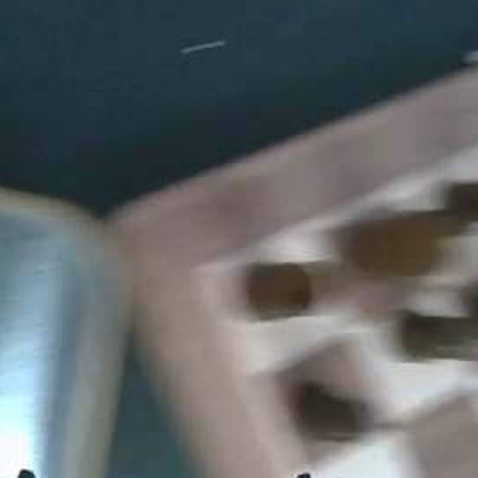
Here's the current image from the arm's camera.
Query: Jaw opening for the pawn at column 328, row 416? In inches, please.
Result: 0.5 in.
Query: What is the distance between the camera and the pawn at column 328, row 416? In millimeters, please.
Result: 185 mm.
